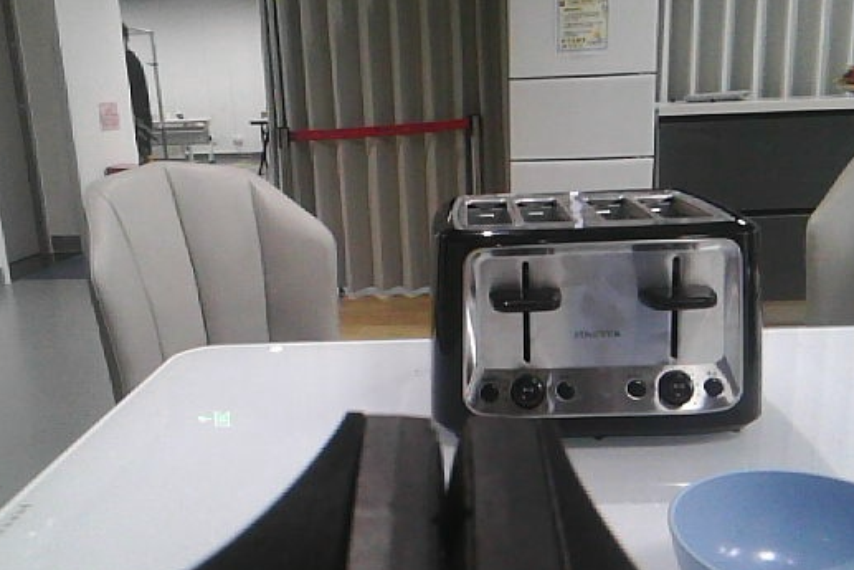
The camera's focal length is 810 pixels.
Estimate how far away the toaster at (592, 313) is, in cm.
62.9
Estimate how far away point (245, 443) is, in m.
0.680
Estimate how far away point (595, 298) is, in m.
0.627
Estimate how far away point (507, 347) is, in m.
0.637
